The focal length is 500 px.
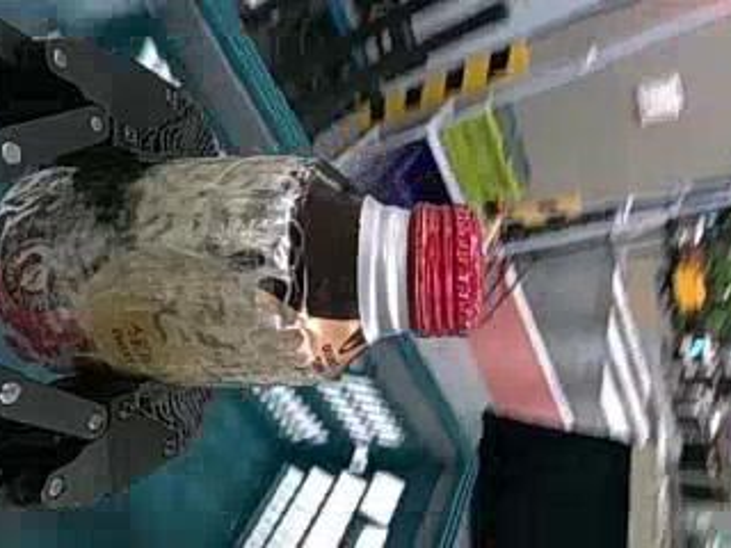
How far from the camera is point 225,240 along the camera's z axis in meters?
0.13

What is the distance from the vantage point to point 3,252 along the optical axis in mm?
151

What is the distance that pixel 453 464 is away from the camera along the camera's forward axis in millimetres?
444

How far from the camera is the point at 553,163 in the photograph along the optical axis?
1969 millimetres

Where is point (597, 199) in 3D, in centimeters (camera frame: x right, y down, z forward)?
(94.8, -30.5, 196.3)

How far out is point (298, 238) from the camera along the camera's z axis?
0.415 feet

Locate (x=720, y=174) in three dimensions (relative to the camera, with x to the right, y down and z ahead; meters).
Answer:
(1.291, -0.362, 1.708)

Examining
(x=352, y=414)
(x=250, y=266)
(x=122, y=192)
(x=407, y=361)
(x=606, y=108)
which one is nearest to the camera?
(x=250, y=266)

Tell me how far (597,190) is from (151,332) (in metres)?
2.09

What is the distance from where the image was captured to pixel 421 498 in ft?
1.42

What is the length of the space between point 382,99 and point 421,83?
20.0cm

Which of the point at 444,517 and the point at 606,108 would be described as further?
the point at 606,108

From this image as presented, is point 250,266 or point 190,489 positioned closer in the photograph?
point 250,266

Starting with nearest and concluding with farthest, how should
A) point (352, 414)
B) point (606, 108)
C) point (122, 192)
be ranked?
point (122, 192), point (352, 414), point (606, 108)

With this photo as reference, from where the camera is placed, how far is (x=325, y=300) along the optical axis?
12.9 centimetres

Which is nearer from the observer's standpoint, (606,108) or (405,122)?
(606,108)

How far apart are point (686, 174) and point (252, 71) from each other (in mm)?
1944

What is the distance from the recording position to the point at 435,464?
458 millimetres

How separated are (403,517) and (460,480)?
5.8 centimetres

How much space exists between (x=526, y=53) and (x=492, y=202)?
56.2 cm

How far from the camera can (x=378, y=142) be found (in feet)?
6.57

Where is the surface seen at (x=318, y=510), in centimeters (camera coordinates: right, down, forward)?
(-4.5, 23.2, 48.8)

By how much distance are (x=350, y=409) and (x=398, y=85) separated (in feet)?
6.69
